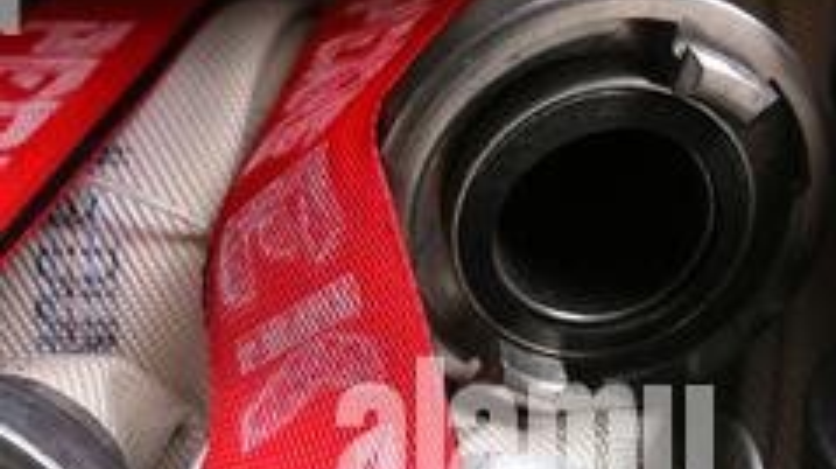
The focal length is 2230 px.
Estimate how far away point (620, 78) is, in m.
0.496
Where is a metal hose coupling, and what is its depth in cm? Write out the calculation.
Position in the image: (603, 176)
Opposite edges: (411, 250), (813, 96)
Size in the image = √((813 − 411)² + (250 − 96)²) = 430 px
Physical size ≈ 9.9 cm
Distance from the camera = focal length × physical size ÷ size in the image = 2230 × 9.9 ÷ 430 = 51.3 cm
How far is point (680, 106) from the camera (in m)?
0.502
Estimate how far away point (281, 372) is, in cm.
47.6
